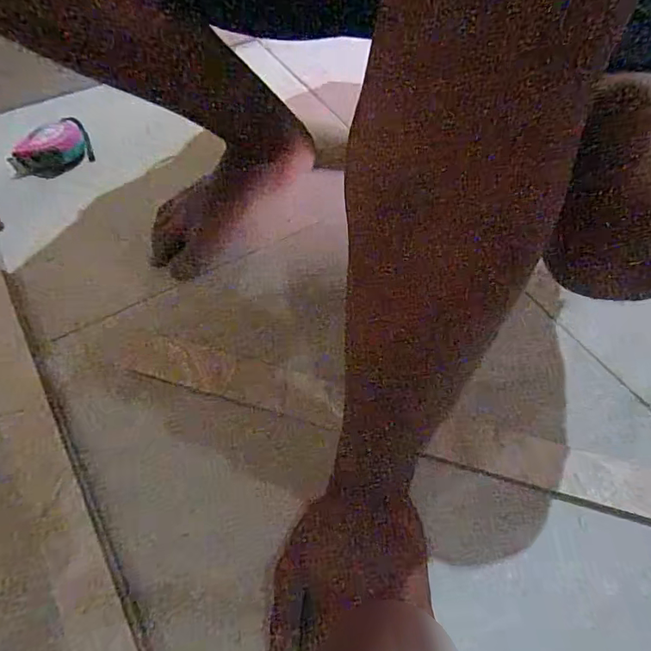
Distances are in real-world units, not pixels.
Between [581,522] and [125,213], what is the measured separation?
24.56 inches

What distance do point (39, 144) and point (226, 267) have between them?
1.113 ft

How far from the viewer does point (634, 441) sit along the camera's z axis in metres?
0.40

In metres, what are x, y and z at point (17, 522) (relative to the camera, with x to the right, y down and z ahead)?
(-0.232, 0.151, 0.408)

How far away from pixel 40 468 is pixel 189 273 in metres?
0.22

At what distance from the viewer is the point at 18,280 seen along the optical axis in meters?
0.57

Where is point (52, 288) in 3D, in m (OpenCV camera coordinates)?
(-0.297, -0.042, 0.582)

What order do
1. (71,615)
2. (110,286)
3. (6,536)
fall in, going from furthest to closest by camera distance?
(110,286)
(6,536)
(71,615)

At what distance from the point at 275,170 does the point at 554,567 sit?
0.48 metres

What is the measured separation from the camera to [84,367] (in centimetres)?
48.2

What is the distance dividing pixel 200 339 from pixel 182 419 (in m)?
0.08

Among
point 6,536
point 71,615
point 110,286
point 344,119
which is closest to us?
point 71,615

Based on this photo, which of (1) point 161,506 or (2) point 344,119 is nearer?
(1) point 161,506

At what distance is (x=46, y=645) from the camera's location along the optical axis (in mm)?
357

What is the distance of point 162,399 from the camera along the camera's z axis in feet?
1.51

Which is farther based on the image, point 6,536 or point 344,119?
point 344,119

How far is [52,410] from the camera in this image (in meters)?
0.45

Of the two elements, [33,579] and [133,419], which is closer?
[33,579]

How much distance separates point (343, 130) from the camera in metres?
0.76

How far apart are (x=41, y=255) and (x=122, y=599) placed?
401 millimetres

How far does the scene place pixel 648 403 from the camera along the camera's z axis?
1.370 ft

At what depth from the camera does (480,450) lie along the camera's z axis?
0.40 metres

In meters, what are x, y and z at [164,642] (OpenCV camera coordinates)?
(-0.106, 0.216, 0.351)
